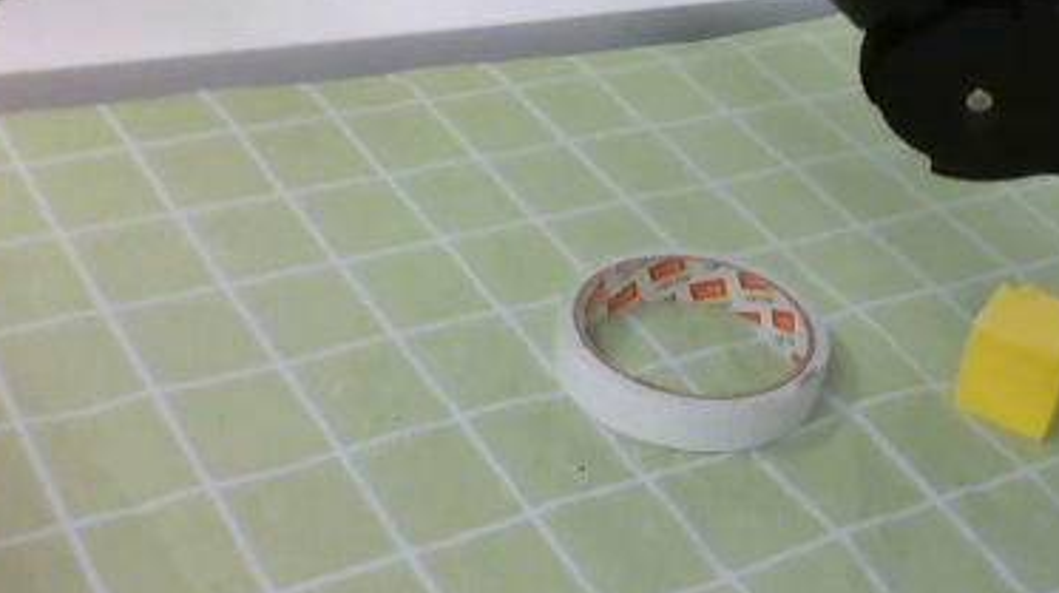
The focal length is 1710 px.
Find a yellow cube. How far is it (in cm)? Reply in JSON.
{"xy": [1023, 361], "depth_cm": 58.8}
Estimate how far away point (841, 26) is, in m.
0.870
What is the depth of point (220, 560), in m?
0.493
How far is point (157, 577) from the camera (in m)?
0.485
